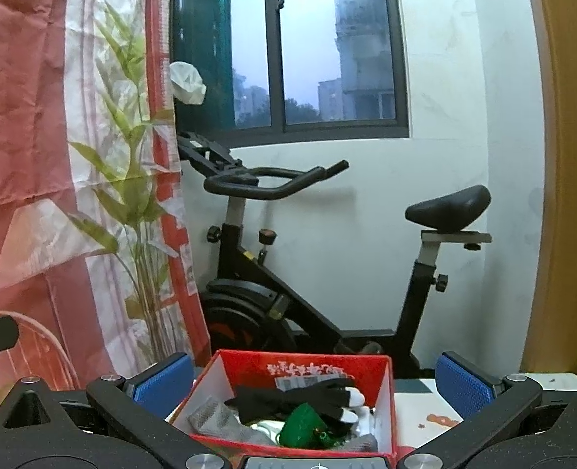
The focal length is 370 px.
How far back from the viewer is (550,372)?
63.1cm

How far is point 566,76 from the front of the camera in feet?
1.636

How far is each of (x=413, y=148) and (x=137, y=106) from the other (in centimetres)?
87.7

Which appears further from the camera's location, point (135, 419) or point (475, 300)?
point (475, 300)

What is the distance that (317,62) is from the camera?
136.3 centimetres

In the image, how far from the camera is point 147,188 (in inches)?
33.70

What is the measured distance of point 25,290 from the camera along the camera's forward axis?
50.6 centimetres

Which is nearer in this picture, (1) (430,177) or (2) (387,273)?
(1) (430,177)

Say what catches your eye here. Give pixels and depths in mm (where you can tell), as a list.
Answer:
- black exercise bike (293, 302): 1133 mm
- grey knitted cloth (213, 417): 478 mm
- red box (384, 417)

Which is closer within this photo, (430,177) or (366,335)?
(366,335)

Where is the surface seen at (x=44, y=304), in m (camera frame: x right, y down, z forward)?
(-0.433, 0.111, 0.543)

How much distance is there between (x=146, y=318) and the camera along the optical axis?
2.738ft

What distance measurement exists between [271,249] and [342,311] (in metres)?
0.363

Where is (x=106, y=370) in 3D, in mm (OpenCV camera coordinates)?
(-395, 278, 686)

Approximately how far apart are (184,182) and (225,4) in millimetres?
854

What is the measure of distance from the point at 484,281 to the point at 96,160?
1250mm

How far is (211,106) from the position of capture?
60.80 inches

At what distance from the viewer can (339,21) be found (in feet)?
4.258
